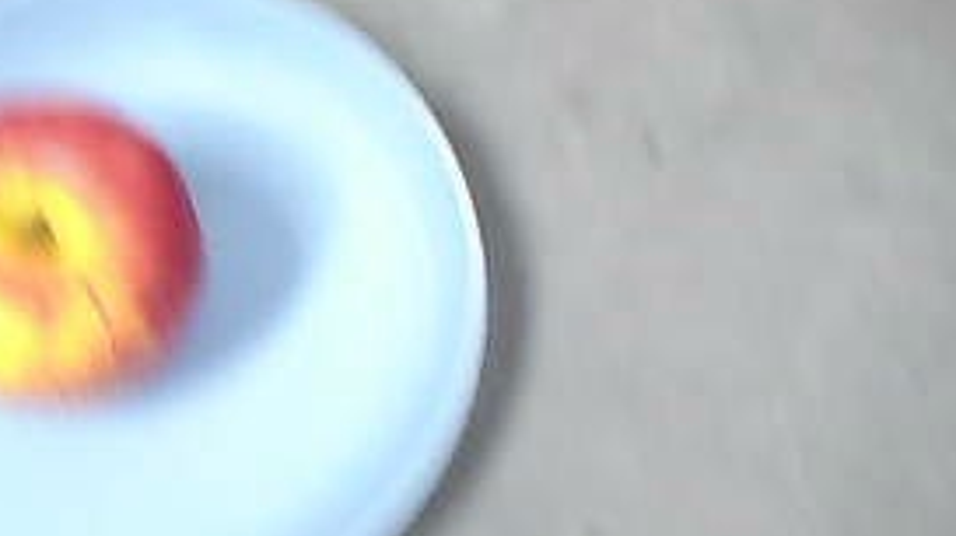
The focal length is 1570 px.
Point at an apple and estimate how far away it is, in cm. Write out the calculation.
Pixel: (40, 232)
Edge pixels: (42, 99), (42, 397)
Span in pixels = 397 − 99 = 298 px
Real span ≈ 6.5 cm
Depth = focal length × real span / span in pixels = 1570 × 6.5 / 298 = 34.2 cm
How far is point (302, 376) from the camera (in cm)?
40.5
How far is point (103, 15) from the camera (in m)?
0.436
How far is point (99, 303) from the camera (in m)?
0.343
